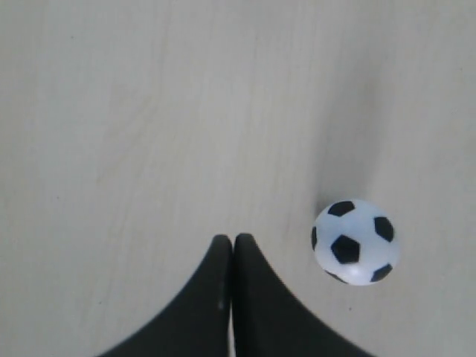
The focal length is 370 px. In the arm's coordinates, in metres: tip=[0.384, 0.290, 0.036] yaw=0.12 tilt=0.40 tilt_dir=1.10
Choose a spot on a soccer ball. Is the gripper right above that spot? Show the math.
Soccer ball: at (355, 248)
Going straight down, the gripper lands at: (212, 234)
Gap right in the image ≈ 0.048 m
Gap up in the image ≈ 0.001 m
Image right, in the arm's axes = (cos(yaw), sin(yaw)) = (cos(0.12), sin(0.12)) = (0.993, 0.120)
Image up, in the arm's axes = (-sin(yaw), cos(yaw)) = (-0.120, 0.993)
Move = gap right × image right + gap up × image up = 0.048 × (0.993, 0.120) + 0.001 × (-0.120, 0.993) = (0.048, 0.007) m
Target = tip + move = (0.384, 0.290) + (0.048, 0.007) = (0.432, 0.297) m
Length of the move = √(0.048² + 0.007²) = 0.049 m
Lined up (within 0.02 m)? 0.049 ≥ 0.02, so no
